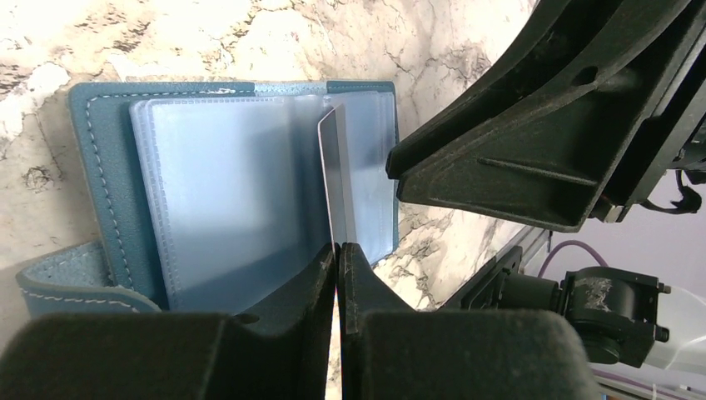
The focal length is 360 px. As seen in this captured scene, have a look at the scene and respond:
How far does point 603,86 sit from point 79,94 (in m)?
0.167

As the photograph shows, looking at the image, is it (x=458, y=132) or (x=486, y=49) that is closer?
(x=458, y=132)

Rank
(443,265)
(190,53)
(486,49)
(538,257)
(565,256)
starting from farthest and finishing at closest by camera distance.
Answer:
1. (565,256)
2. (538,257)
3. (486,49)
4. (443,265)
5. (190,53)

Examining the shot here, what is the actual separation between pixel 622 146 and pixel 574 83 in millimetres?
31

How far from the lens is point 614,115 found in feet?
0.453

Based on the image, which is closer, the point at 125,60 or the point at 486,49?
the point at 125,60

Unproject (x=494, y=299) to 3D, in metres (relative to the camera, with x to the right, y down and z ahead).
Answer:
(0.153, 0.106, 0.400)

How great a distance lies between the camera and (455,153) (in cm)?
14.5

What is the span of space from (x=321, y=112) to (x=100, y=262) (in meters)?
0.098

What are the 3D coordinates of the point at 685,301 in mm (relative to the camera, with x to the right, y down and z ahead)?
(293, 86, 319)

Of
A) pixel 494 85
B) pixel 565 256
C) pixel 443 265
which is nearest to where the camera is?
pixel 494 85

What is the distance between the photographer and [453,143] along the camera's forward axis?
5.80 inches

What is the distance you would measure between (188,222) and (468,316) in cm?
10.2

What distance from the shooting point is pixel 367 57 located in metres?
0.193

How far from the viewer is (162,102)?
4.03 inches

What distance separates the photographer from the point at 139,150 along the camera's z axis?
0.100 meters

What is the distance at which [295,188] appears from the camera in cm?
14.9

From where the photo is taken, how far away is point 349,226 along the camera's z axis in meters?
0.178

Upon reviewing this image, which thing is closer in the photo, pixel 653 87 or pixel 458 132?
pixel 653 87

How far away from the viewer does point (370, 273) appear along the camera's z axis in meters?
0.106

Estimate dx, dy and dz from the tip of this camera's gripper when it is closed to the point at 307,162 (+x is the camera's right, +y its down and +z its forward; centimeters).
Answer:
(-1.3, -3.6, 0.4)

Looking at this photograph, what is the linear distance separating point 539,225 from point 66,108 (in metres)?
0.174

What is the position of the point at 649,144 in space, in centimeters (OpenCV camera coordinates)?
(11.9, -2.4, 14.5)

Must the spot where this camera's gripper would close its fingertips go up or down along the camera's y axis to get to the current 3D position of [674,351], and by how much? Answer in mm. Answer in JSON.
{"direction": "down", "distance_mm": 105}

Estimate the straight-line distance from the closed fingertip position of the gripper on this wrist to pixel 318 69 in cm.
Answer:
8.3

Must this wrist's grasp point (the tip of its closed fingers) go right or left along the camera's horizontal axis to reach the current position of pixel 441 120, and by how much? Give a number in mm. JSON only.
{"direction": "right", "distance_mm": 47}

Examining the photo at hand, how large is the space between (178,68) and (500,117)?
0.386ft
